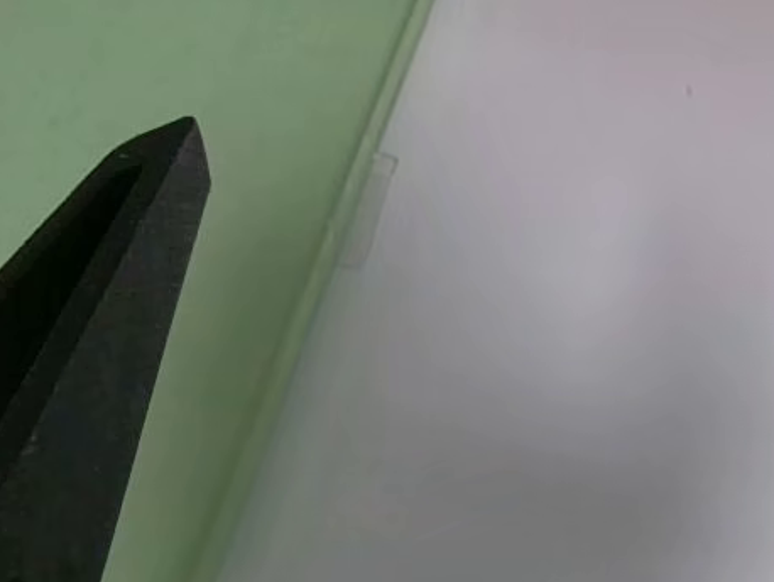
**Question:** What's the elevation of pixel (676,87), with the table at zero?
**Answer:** It's 0.0 centimetres up.

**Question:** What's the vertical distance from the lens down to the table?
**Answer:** It's 23.1 centimetres up.

